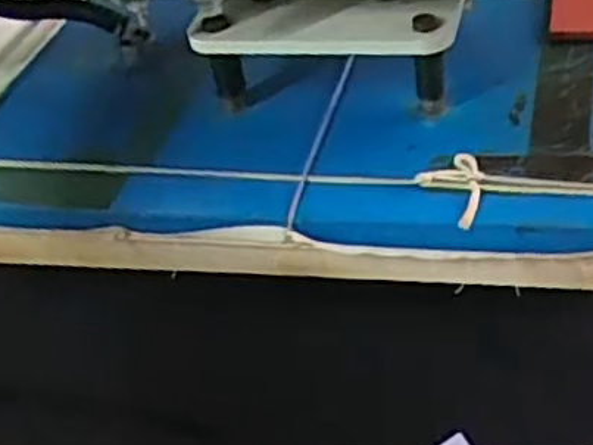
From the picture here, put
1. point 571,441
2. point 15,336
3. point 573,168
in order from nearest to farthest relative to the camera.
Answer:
point 573,168
point 571,441
point 15,336

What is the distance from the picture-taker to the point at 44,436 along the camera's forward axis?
700 millimetres

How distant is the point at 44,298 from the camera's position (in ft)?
2.238

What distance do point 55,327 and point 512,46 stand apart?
39.7cm

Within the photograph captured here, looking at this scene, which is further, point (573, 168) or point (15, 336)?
point (15, 336)

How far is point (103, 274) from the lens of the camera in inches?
25.73

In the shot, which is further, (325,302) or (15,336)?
(15,336)

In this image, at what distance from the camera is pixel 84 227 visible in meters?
0.619

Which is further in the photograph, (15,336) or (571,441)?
(15,336)

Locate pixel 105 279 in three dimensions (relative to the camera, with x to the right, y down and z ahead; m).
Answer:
(-0.131, 0.040, 0.654)

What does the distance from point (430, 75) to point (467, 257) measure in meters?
0.138

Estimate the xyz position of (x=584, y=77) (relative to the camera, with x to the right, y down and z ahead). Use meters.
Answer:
(0.212, -0.107, 0.631)

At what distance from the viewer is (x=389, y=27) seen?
0.593 m

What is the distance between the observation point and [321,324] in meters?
0.622

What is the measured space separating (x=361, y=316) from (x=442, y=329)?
0.057m

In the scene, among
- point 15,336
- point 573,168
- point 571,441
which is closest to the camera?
point 573,168

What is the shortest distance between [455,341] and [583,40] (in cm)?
25.4

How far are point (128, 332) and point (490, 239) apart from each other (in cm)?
27.5

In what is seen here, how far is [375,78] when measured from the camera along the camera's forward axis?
615 millimetres

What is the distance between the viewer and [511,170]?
566 mm

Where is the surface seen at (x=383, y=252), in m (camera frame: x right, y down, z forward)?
(0.056, 0.019, 0.563)

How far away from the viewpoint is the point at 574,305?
58.2 cm

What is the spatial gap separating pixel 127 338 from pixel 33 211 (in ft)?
0.359
